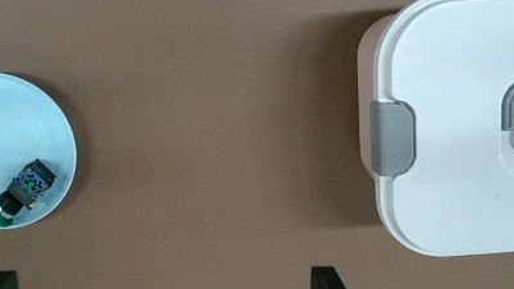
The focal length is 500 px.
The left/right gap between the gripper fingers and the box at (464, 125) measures 9 in right.
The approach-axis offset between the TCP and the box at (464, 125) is 10 in.
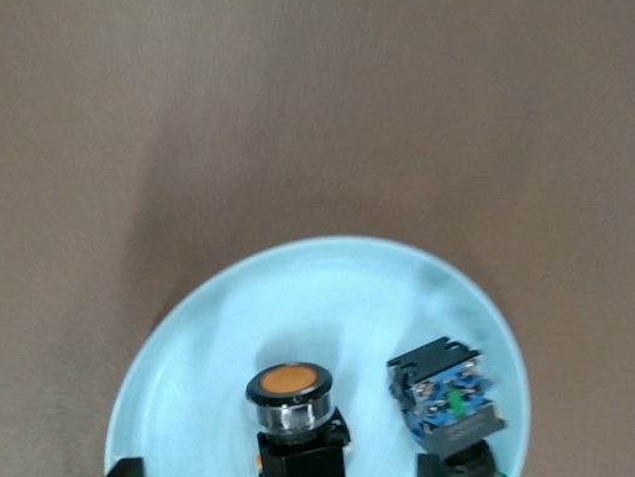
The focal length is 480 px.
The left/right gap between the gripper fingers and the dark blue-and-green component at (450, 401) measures 3 in right.
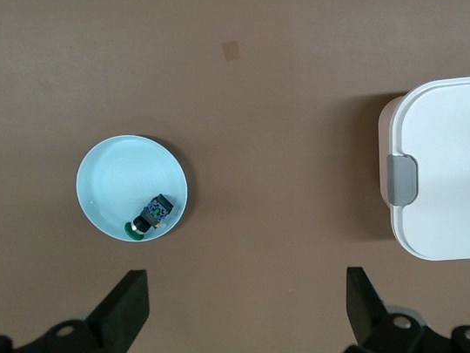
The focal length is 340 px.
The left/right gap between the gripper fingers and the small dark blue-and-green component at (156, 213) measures 7 in left.
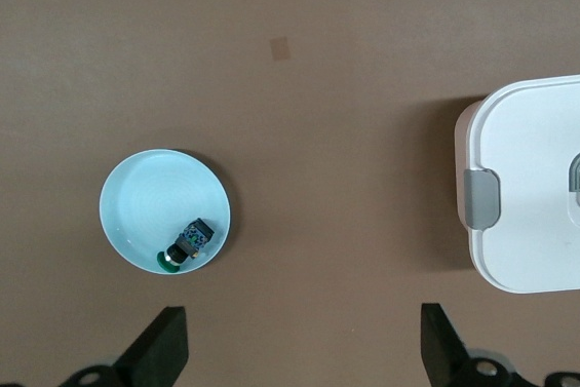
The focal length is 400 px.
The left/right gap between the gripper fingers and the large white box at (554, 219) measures 10 in right.
